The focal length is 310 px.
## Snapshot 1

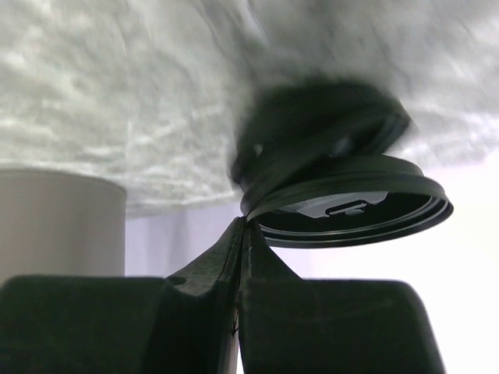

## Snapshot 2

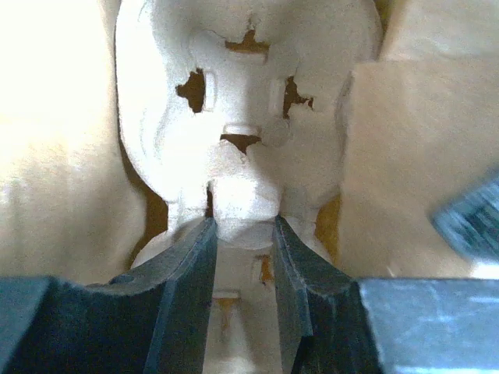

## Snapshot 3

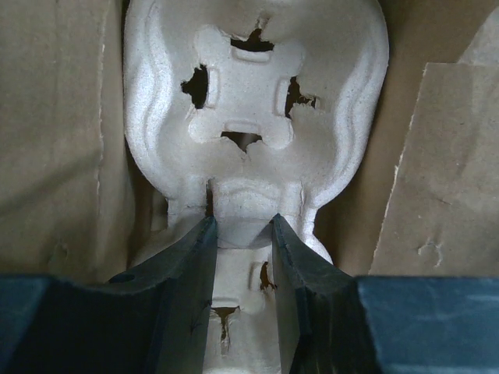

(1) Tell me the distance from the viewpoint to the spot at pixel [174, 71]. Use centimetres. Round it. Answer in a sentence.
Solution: The spot at pixel [174, 71] has a depth from the camera of 12 cm.
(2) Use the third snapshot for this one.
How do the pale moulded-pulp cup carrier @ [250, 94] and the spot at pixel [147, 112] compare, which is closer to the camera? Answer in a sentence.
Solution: Comparing the pale moulded-pulp cup carrier @ [250, 94] and the spot at pixel [147, 112], the smaller distance from the camera belongs to the spot at pixel [147, 112].
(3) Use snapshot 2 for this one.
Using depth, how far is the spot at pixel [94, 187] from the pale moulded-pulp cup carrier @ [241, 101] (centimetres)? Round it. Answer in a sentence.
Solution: The segment joining the spot at pixel [94, 187] and the pale moulded-pulp cup carrier @ [241, 101] has a length of 7 cm.
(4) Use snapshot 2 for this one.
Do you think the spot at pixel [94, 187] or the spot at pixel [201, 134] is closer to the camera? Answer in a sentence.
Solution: Comparing the spot at pixel [94, 187] with the spot at pixel [201, 134], the nearer to the camera is the spot at pixel [94, 187].
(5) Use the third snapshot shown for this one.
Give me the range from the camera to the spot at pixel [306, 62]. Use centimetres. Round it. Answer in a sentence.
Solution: The photo places the spot at pixel [306, 62] at a depth of 14 cm.
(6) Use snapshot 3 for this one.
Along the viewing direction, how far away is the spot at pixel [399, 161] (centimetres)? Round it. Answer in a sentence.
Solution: Along the camera's viewing axis, the spot at pixel [399, 161] is 12 cm out.
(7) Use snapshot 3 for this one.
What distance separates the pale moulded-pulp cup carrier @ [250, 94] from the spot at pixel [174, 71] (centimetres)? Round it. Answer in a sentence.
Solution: The Euclidean distance from the pale moulded-pulp cup carrier @ [250, 94] to the spot at pixel [174, 71] measures 4 cm.
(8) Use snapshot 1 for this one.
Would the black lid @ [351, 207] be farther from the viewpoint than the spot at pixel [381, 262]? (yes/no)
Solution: no
